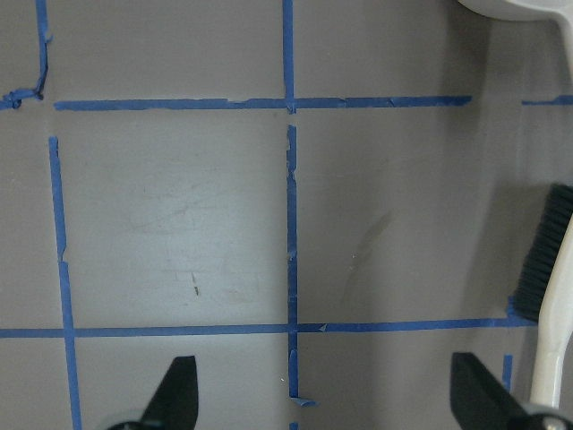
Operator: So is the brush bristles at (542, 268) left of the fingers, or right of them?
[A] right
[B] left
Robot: A
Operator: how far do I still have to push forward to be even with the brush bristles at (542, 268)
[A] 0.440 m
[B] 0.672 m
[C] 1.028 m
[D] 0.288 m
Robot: D
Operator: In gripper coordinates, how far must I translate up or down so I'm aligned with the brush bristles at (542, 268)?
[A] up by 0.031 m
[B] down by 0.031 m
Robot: B
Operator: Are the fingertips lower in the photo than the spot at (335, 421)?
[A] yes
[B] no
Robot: B
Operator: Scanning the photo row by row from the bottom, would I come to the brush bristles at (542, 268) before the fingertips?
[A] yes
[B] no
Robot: B
